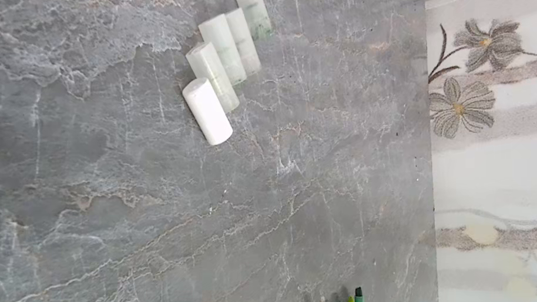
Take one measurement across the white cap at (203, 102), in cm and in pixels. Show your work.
Physical size ≈ 3.4 cm
Edge pixels: (192, 81), (224, 140)
Size in pixels = √((224 - 192)² + (140 - 81)²) = 67 px
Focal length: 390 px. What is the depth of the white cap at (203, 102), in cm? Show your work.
Depth = focal length · physical size / size in pixels = 390 · 3.4 / 67 = 19.8 cm
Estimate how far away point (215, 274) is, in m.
0.220
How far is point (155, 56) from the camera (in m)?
0.193
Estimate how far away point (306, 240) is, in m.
0.302
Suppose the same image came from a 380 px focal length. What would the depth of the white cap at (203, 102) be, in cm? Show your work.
Depth = focal length · physical size / size in pixels = 380 · 3.4 / 67 = 19.3 cm
